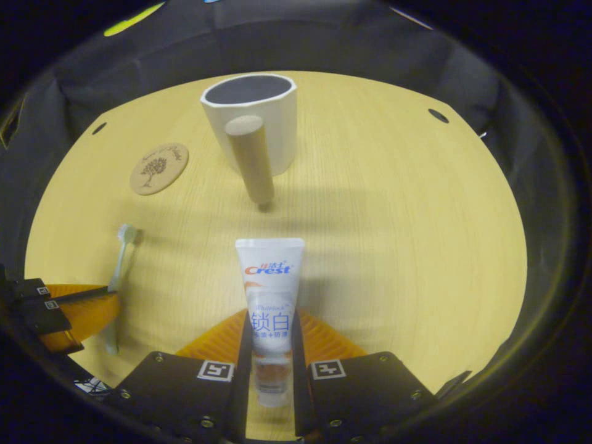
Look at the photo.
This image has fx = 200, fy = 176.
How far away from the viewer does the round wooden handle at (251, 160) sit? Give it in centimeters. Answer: About 11 cm.
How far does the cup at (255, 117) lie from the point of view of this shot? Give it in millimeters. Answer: About 94 mm.
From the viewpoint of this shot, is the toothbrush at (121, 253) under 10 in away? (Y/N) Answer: Y.
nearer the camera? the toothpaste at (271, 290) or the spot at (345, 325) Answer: The toothpaste at (271, 290).
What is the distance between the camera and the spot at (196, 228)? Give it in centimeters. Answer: About 17 cm.
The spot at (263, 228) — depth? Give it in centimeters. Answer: About 17 cm.
